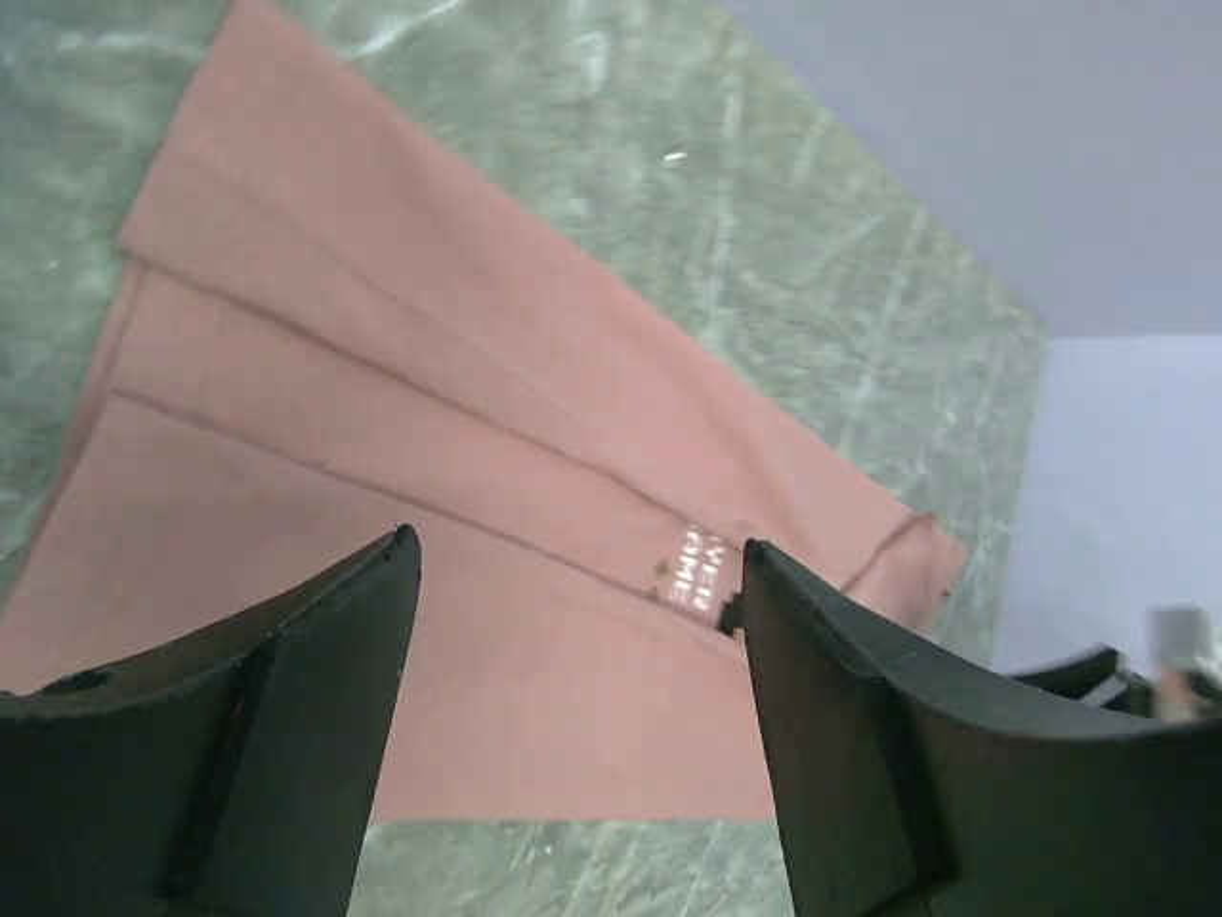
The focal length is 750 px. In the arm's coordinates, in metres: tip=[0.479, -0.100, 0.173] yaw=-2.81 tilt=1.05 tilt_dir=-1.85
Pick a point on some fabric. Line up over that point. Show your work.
Fabric: at (354, 344)
Where the gripper would land: (280, 482)
Offset right in the picture ≈ 0.027 m
Offset up in the picture ≈ 0.050 m
Picture right, in the arm's axes = (cos(yaw), sin(yaw)) = (cos(-2.81), sin(-2.81)) = (-0.946, -0.326)
Picture up, in the arm's axes = (-sin(yaw), cos(yaw)) = (0.326, -0.946)
Move = offset right × picture right + offset up × picture up = 0.027 × (-0.946, -0.326) + 0.050 × (0.326, -0.946) = (-0.009, -0.056) m
New position = tip + move = (0.479, -0.100) + (-0.009, -0.056) = (0.470, -0.156) m
Distance to move = √((-0.009)² + (-0.056)²) = 0.057 m
Lined up before the move (within 0.02 m)? 0.057 ≥ 0.02, so no
